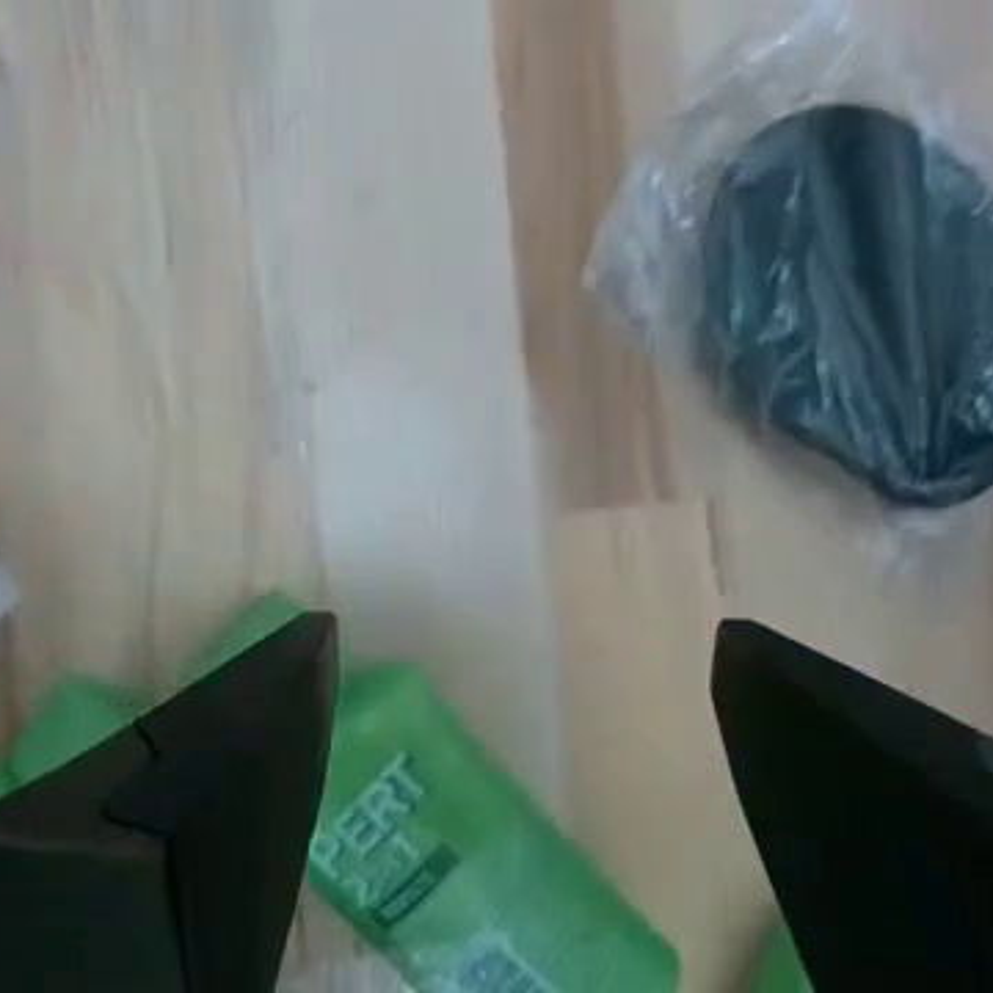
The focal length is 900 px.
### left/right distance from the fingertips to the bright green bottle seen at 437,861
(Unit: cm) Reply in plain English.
1.1 cm to the left, roughly.

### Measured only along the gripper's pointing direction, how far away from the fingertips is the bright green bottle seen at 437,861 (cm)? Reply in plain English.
Still 1.8 cm.

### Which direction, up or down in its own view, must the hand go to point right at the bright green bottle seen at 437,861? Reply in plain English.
Down, in the image.

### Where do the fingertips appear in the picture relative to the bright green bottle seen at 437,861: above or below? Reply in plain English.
In the picture, the fingertips are above the bright green bottle seen at 437,861.

